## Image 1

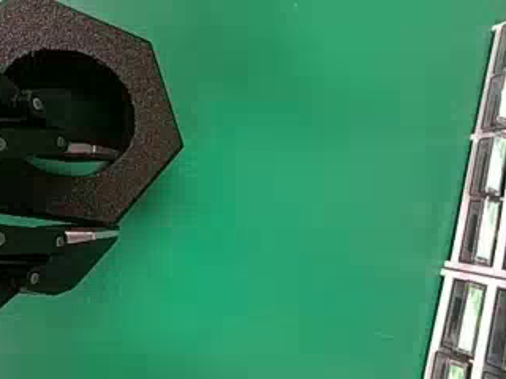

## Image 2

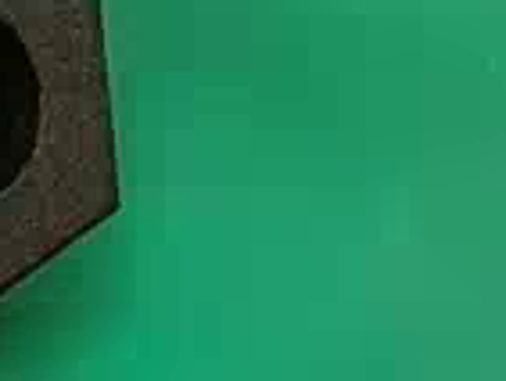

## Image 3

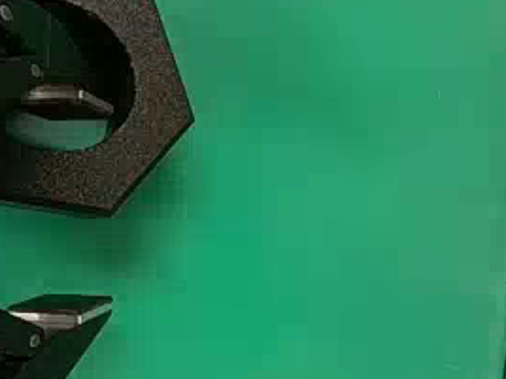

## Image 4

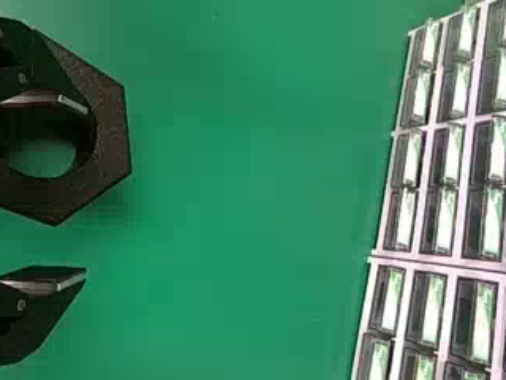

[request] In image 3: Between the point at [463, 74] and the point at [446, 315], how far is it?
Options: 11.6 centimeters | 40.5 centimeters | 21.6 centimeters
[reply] 21.6 centimeters
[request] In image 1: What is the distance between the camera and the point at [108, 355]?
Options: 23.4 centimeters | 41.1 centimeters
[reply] 23.4 centimeters
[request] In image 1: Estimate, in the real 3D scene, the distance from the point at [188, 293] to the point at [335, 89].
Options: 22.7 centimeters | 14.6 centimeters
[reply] 22.7 centimeters
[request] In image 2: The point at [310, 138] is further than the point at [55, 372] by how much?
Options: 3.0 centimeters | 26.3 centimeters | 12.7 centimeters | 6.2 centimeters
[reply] 6.2 centimeters
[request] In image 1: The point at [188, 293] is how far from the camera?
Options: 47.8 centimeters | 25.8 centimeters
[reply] 25.8 centimeters
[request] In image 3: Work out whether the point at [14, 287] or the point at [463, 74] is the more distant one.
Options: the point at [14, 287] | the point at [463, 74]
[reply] the point at [463, 74]
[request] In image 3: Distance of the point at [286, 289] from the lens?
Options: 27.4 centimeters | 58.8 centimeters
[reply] 27.4 centimeters
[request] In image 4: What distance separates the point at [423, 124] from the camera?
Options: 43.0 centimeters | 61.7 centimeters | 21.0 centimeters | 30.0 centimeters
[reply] 43.0 centimeters
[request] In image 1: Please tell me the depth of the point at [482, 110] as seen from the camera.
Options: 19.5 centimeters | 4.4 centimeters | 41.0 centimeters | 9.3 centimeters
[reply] 41.0 centimeters
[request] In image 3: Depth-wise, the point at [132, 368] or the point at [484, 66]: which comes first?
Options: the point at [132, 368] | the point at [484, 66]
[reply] the point at [132, 368]
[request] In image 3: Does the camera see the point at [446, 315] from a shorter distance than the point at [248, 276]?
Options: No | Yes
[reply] No
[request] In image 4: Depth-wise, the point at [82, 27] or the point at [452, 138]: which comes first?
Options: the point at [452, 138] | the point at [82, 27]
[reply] the point at [82, 27]
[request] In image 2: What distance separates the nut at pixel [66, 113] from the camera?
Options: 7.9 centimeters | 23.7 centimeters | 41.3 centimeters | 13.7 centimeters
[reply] 23.7 centimeters
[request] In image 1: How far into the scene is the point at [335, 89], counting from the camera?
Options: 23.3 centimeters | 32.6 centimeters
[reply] 32.6 centimeters
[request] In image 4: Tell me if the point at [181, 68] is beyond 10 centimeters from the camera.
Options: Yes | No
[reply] Yes
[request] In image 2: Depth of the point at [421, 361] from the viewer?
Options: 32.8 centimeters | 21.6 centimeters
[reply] 32.8 centimeters
